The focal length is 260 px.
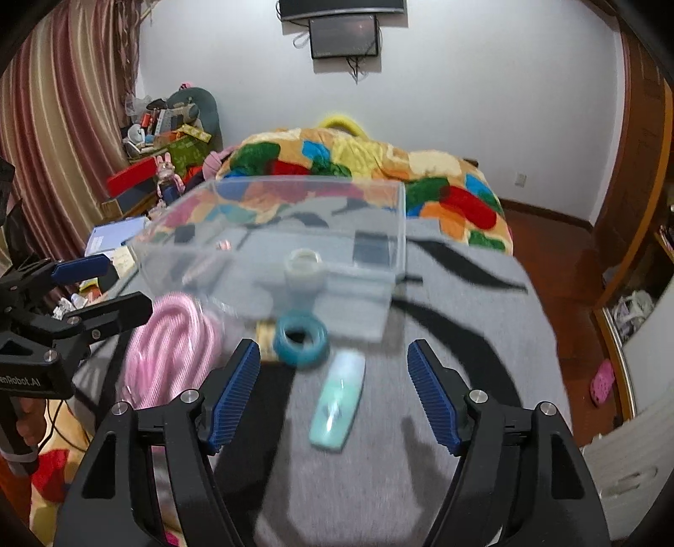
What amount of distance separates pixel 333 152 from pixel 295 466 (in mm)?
838

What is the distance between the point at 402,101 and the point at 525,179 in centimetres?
103.2

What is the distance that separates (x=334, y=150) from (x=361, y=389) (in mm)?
787

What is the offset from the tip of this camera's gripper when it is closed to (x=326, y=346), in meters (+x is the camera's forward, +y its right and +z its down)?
(0.056, -0.005, 0.013)

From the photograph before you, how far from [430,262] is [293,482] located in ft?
0.811

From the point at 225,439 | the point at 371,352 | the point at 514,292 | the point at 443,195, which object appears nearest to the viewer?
the point at 225,439

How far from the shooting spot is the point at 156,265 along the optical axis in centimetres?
20.9

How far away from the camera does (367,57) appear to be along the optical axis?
3.618 ft

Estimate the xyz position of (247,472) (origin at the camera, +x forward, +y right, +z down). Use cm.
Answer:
(12.2, -5.2, 12.0)

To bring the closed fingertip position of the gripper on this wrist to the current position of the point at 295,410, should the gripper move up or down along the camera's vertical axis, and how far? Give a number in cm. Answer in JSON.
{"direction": "down", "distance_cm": 5.2}

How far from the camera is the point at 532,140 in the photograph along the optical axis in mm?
1171

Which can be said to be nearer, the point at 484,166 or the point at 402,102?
the point at 402,102

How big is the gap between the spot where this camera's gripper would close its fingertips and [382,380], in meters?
0.068

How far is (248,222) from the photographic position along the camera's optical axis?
1.132 feet

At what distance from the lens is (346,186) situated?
0.279 metres

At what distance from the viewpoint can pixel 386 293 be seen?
168 millimetres

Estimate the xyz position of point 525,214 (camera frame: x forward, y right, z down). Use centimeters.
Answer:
(153.8, 147.2, -49.3)

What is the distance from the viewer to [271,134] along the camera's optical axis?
30.58 inches

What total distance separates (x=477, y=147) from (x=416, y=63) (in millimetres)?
676

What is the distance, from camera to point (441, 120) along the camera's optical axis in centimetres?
130.7

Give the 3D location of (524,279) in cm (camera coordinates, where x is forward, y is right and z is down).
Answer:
(24.3, 22.5, 0.0)

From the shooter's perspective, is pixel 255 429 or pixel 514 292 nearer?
pixel 255 429

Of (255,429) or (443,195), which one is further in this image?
(443,195)

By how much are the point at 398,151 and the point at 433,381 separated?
85.2 cm

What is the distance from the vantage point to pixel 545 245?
1262mm

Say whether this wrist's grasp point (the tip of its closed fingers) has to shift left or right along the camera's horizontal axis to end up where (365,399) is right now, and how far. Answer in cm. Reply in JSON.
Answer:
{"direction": "right", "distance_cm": 2.2}

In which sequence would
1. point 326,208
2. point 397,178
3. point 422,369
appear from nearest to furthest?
point 422,369, point 326,208, point 397,178
